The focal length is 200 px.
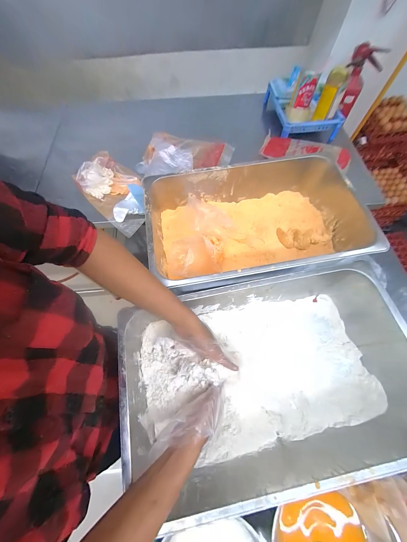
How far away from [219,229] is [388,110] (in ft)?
4.671

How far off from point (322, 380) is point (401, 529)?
21.4cm

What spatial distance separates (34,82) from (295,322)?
1691 millimetres

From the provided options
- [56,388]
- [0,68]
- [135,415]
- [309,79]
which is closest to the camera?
[56,388]

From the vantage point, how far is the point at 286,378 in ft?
1.578

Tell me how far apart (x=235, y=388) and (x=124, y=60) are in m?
1.568

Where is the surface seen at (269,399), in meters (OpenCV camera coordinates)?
(0.148, 0.288, 0.457)

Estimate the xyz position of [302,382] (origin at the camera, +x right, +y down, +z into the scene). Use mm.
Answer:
(229, 260, 475)

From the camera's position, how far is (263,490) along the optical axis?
0.984 ft

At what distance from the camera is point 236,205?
0.692 metres

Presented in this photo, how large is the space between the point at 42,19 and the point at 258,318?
1451mm

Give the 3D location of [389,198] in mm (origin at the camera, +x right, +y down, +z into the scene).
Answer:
(1110, -433, 1222)

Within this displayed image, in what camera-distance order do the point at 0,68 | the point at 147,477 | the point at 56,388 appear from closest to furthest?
the point at 56,388 < the point at 147,477 < the point at 0,68

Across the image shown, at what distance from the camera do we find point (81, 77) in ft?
3.331

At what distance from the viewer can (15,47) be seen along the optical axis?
97.0 cm

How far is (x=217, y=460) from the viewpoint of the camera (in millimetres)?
396

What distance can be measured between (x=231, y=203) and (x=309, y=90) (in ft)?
1.636

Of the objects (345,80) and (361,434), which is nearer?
(361,434)

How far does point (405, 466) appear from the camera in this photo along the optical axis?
11.78 inches

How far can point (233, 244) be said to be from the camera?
0.623 m

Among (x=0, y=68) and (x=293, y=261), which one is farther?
(x=0, y=68)

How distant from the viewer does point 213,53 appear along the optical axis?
108.5cm
